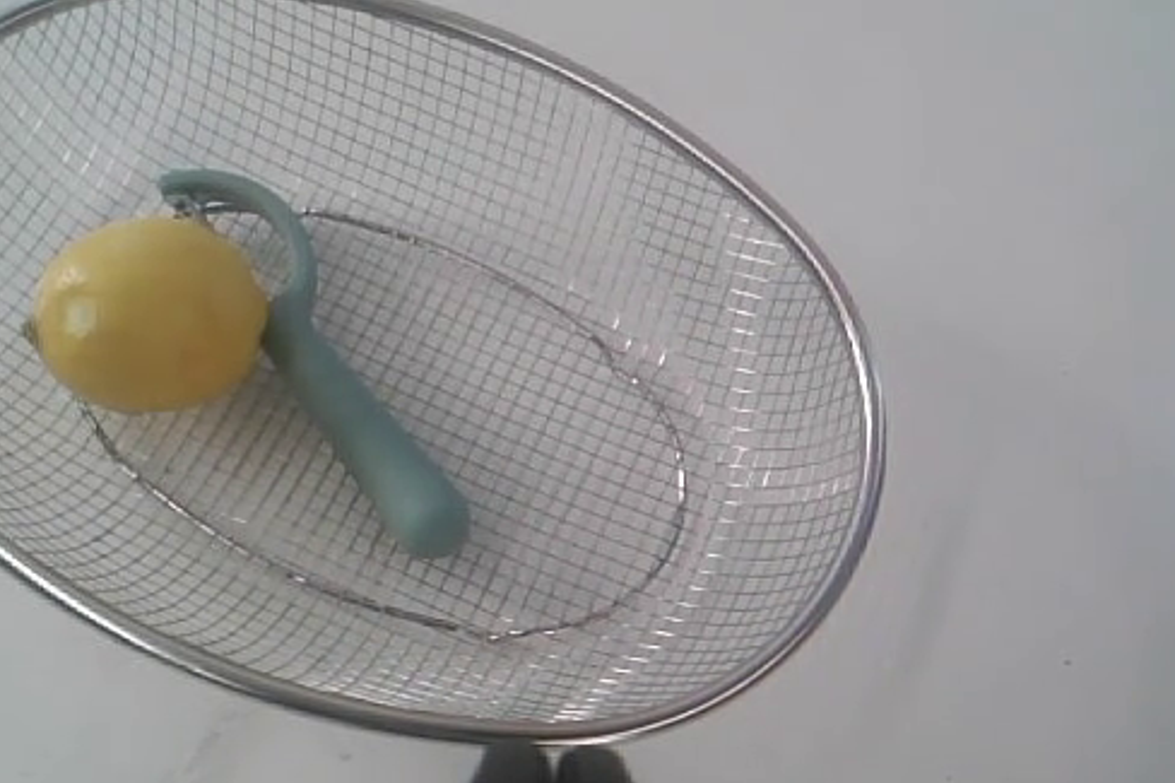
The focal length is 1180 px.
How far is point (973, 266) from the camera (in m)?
0.426
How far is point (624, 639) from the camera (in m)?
0.363
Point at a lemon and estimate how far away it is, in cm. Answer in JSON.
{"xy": [150, 307], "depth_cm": 33.5}
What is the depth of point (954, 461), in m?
0.398
